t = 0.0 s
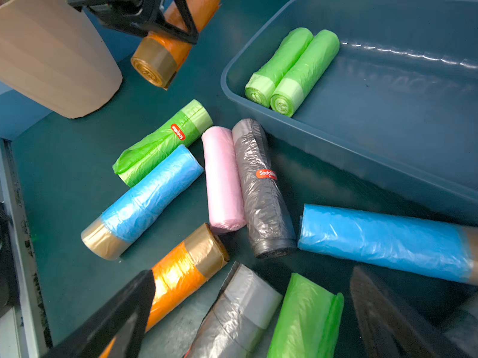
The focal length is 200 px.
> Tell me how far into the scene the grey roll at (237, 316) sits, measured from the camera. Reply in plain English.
The depth of the grey roll at (237, 316) is 16.8 centimeters.
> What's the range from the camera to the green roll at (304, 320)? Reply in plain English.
The distance from the camera to the green roll at (304, 320) is 15.8 centimeters.
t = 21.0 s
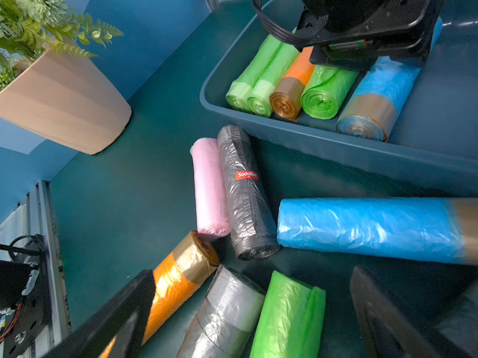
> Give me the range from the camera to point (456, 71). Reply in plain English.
Point (456, 71) appears at a camera distance of 21.4 centimeters.
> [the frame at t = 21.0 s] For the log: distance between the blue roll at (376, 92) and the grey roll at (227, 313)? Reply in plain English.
Measured in 3D, the distance from the blue roll at (376, 92) to the grey roll at (227, 313) is 23.2 centimeters.
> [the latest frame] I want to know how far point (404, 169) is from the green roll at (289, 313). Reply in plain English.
Going straight from point (404, 169) to the green roll at (289, 313) covers 13.9 centimeters.
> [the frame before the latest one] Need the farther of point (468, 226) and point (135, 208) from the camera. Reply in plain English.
Between point (468, 226) and point (135, 208), the more distant from the lens is point (135, 208).
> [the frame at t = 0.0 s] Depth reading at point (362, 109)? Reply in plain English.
The distance between the lens and point (362, 109) is 27.6 centimeters.
